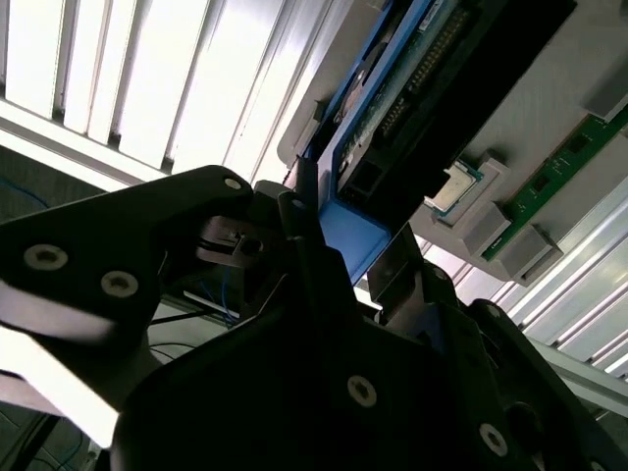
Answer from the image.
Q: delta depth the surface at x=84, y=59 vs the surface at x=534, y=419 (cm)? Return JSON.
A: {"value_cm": 15.7}
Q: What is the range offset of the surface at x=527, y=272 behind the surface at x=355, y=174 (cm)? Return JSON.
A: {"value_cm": 16.0}
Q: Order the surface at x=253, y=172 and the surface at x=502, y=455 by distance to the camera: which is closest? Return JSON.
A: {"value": "surface at x=502, y=455"}
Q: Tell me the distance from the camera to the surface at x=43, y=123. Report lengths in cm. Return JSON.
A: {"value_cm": 26.9}
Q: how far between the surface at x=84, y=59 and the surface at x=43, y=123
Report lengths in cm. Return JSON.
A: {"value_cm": 5.9}
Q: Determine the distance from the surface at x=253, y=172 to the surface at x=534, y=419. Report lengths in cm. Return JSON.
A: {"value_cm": 22.8}
